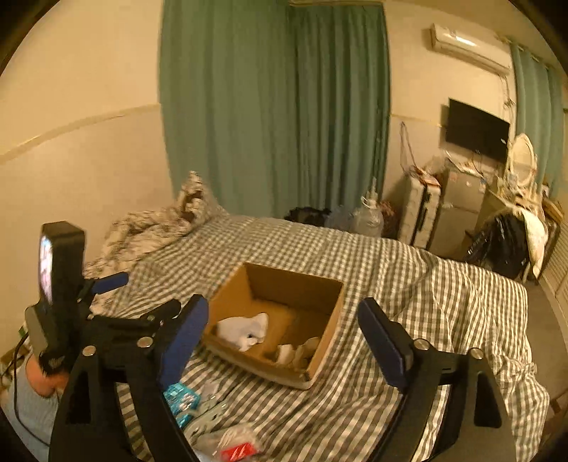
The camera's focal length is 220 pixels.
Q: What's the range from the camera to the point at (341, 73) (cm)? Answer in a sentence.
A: The camera's distance to the point at (341, 73) comes out to 165.4 centimeters.
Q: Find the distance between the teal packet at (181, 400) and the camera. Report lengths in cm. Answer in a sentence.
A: From where the picture was taken, the teal packet at (181, 400) is about 27.4 centimeters away.
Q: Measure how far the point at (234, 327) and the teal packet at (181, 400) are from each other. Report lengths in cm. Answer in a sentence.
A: From the point at (234, 327) to the teal packet at (181, 400) it is 17.8 centimeters.
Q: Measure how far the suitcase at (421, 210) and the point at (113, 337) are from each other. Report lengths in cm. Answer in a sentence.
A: The distance separating the suitcase at (421, 210) and the point at (113, 337) is roughly 192.0 centimeters.
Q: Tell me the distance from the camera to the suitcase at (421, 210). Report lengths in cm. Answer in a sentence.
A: The camera is separated from the suitcase at (421, 210) by 153.7 centimeters.
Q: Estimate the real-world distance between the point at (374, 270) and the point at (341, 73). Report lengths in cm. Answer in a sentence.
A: The point at (374, 270) and the point at (341, 73) sit about 207.0 centimeters from each other.
